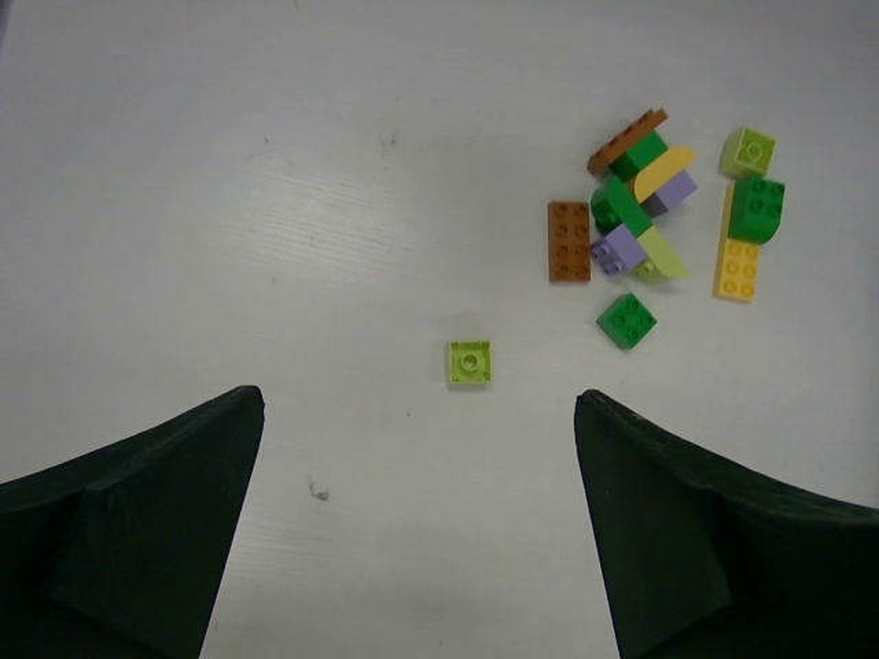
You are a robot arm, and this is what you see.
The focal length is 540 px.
Q1. Which direction in the camera image, right or left, would you advise sending the gripper so it ends up nearer the green brick at (x=626, y=321)?
A1. right

Q2. With respect to the orange-brown brick at (x=569, y=216), does a leftward slide of the gripper in the camera image move it toward it or away from it?
A2. away from it

